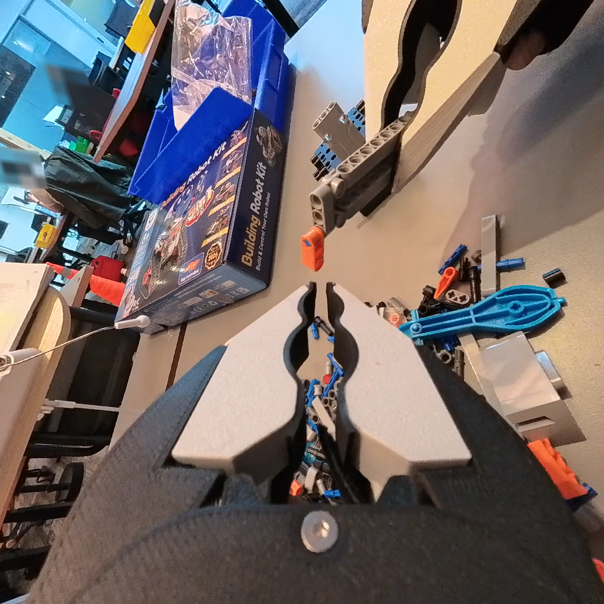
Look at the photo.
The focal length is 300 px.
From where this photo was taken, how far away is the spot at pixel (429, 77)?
0.132 m.
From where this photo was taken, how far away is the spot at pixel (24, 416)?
0.231 m.
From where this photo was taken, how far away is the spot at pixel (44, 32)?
5.326 m.
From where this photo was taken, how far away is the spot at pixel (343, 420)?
0.070 m.
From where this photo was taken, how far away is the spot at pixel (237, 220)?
0.333 m.
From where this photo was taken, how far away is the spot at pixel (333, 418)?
0.222 m.
